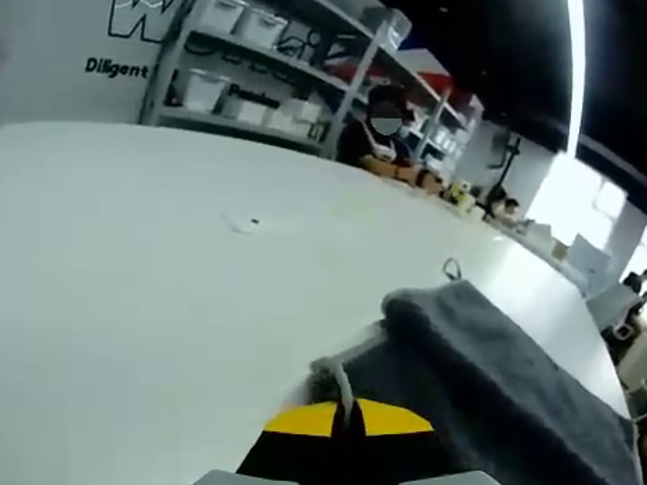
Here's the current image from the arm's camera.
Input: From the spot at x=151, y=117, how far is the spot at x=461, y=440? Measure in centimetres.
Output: 198.9
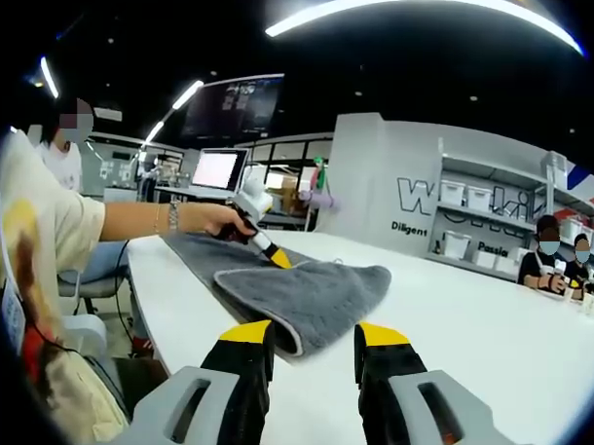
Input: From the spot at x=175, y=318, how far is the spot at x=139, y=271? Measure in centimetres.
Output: 14.3
